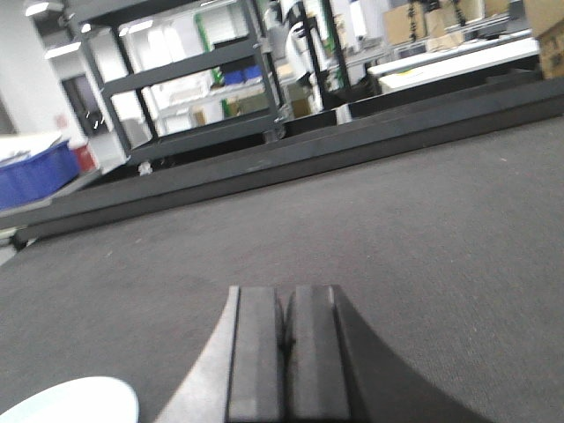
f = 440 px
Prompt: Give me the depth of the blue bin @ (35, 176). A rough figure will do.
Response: It's about 169 cm away.

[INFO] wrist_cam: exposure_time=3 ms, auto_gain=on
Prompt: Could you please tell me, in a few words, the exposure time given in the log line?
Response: 3 ms

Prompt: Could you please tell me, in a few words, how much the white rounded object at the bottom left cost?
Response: Can't tell from the photo

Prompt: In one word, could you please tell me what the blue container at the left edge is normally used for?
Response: Storage

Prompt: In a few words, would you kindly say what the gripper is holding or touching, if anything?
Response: Nothing

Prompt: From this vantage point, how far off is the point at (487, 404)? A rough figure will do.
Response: Estimated at 32 cm.

